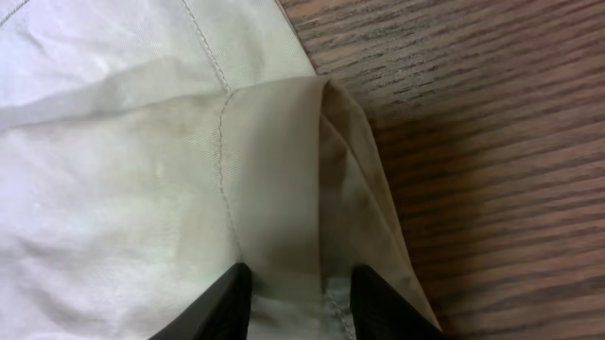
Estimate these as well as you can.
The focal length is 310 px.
[INFO] point (x=386, y=314) observed depth: 62 mm.
[INFO] point (x=382, y=31) observed depth: 94 mm.
[INFO] point (x=227, y=204) observed depth: 110 mm.
[INFO] point (x=169, y=281) observed depth: 123 mm.
[INFO] point (x=592, y=197) observed depth: 85 mm.
